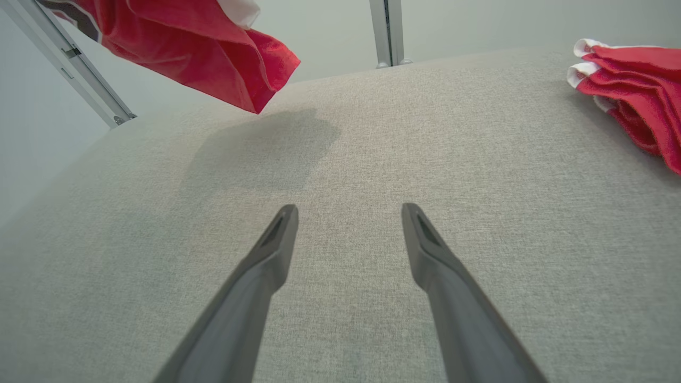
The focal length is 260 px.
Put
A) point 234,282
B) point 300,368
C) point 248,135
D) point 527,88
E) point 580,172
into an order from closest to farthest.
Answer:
point 234,282, point 300,368, point 580,172, point 527,88, point 248,135

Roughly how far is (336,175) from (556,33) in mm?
770

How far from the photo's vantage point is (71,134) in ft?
2.538

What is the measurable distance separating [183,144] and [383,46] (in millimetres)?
606

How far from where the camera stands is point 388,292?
175mm

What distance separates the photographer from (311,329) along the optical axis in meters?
0.174

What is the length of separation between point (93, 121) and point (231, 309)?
1149 mm

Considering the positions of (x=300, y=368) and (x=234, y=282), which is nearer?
(x=234, y=282)

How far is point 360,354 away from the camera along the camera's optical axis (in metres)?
0.160

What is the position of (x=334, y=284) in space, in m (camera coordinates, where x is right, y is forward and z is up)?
(-0.004, 0.187, -0.067)

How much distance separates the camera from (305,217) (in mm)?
229

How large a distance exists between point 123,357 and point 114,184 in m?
0.246

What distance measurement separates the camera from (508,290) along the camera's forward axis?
0.524 feet

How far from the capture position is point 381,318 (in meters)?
0.168

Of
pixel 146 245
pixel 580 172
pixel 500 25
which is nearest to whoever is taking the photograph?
pixel 580 172

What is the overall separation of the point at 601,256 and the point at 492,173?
8.8cm

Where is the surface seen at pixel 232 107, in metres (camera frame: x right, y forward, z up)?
(-0.178, 0.429, 0.137)

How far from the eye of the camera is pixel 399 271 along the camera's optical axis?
18.2cm

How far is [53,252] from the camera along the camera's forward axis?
0.950 feet

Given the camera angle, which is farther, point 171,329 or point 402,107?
point 402,107

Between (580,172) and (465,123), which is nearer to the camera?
(580,172)

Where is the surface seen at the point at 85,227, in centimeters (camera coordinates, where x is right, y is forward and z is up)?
(-30.6, 30.2, -4.5)

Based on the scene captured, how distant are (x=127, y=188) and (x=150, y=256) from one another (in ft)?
0.463
